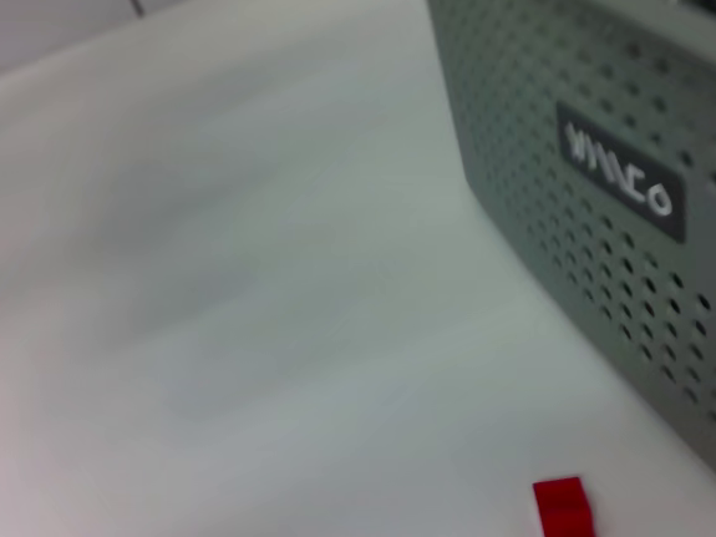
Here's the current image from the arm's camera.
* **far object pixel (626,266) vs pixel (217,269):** pixel (217,269)
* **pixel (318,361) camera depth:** 32 cm
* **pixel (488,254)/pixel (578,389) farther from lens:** pixel (488,254)
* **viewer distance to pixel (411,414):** 29 cm
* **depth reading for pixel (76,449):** 32 cm
